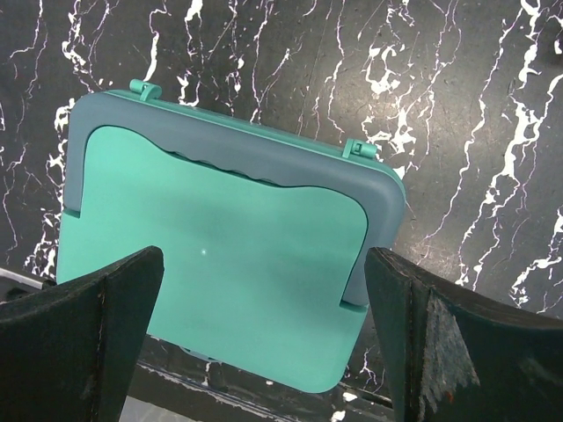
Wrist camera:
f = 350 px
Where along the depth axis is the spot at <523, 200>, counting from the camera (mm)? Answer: About 314 millimetres
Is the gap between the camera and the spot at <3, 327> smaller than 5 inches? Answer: Yes
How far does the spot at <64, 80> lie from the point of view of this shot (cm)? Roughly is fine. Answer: About 37 centimetres
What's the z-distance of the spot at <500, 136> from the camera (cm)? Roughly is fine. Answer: About 31 centimetres
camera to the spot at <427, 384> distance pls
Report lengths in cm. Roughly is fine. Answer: About 9 centimetres
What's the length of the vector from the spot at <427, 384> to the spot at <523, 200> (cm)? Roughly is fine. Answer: About 29 centimetres
